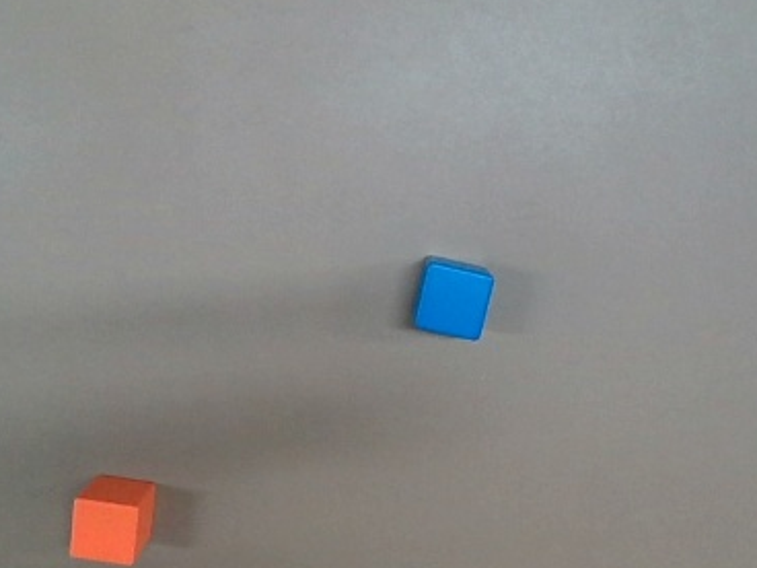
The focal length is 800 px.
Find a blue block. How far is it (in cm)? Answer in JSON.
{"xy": [453, 289], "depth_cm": 57.9}
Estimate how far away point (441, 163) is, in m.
0.609
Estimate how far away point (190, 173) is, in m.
0.607
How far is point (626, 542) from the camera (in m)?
0.672
